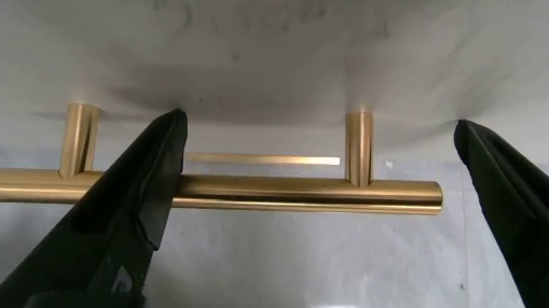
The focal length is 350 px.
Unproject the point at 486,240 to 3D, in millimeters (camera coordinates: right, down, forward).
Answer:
(297, 122, 476)

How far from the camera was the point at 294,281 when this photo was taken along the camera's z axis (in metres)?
0.48

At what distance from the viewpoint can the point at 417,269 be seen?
0.48 metres

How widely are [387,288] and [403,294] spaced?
0.081 feet

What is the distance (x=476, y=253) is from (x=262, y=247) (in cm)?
29.6

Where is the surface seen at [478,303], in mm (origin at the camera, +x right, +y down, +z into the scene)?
(285, 209, 479)

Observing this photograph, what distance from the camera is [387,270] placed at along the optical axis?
1.575ft

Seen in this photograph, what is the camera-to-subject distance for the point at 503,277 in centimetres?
48.3

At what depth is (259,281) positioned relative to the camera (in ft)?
1.56

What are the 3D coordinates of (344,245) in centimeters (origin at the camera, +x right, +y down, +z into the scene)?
(9.5, 12.3, 47.4)

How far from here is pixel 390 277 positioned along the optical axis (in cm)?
48.0

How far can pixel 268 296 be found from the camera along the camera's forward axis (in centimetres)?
47.8

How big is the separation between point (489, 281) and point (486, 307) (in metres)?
0.04

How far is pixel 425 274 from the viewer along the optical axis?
0.48 meters

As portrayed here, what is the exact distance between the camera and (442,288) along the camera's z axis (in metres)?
0.48
